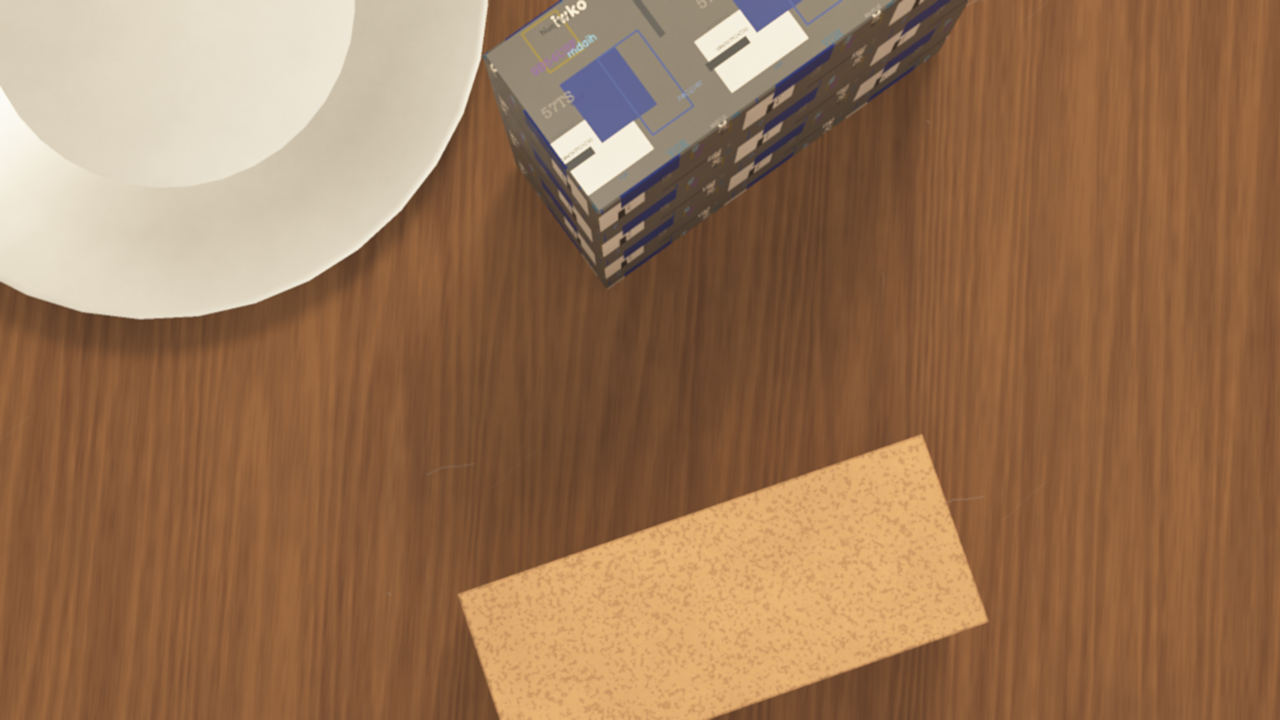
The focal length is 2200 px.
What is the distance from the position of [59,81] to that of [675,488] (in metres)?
0.307

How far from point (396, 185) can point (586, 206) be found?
0.587 ft

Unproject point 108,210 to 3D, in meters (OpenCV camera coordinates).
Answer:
(-0.219, -0.062, 0.907)

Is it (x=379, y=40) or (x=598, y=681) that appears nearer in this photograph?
(x=598, y=681)

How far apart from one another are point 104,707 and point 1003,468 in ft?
1.247

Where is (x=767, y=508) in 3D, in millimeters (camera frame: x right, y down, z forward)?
(47, 54, 807)

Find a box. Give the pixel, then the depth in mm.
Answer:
(732, 599), 804 mm

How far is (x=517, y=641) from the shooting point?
803mm

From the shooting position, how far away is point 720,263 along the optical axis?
0.913m

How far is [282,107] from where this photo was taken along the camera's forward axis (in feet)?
3.003

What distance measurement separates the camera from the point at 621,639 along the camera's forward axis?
2.633ft

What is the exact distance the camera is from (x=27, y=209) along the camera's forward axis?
2.962 ft

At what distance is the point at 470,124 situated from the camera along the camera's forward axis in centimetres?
91.9

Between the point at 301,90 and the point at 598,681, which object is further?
the point at 301,90

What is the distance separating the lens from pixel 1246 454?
35.68 inches

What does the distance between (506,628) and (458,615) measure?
101 millimetres

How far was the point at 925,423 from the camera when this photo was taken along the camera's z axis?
35.72 inches

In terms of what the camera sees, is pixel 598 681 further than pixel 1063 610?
No
